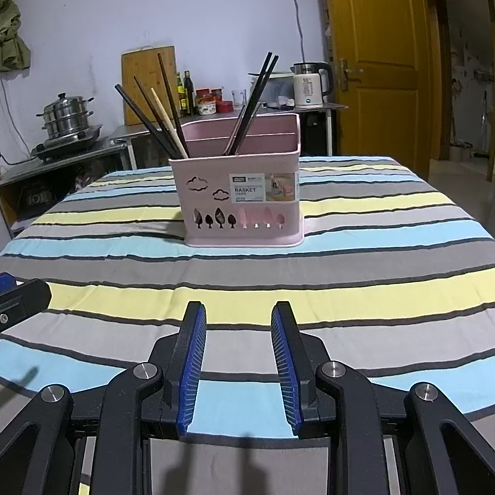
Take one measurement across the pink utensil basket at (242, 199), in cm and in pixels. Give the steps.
True span ≈ 13.8 cm
Edges: (175, 183), (298, 179)
Span in the image = √((298 − 175)² + (183 − 179)²) = 123 px
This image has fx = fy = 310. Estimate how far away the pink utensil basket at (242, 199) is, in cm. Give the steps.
Distance = focal length × true span ÷ span in the image = 310 × 13.8 ÷ 123 = 34.8 cm
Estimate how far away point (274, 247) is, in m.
0.353
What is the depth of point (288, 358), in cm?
8.6
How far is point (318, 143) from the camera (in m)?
1.728
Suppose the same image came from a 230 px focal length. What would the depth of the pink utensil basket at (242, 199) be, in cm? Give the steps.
Distance = focal length × true span ÷ span in the image = 230 × 13.8 ÷ 123 = 25.8 cm
